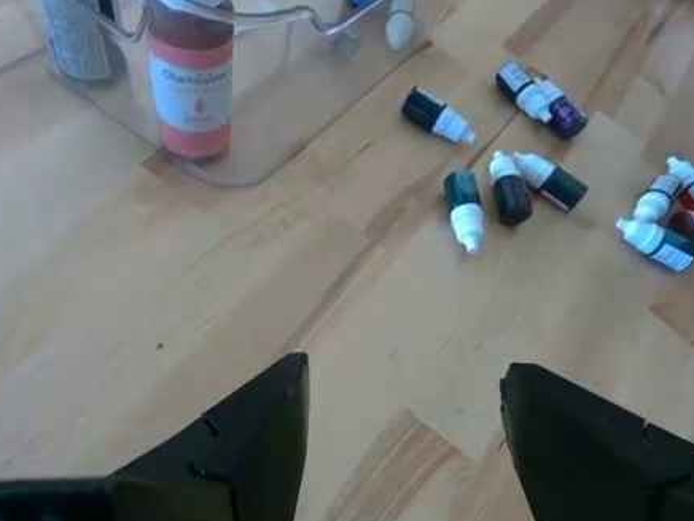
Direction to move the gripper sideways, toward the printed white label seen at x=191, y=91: left.
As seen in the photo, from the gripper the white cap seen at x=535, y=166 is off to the right.
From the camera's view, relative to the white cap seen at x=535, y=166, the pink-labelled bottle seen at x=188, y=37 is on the left.
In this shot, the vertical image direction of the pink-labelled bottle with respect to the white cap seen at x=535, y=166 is up.
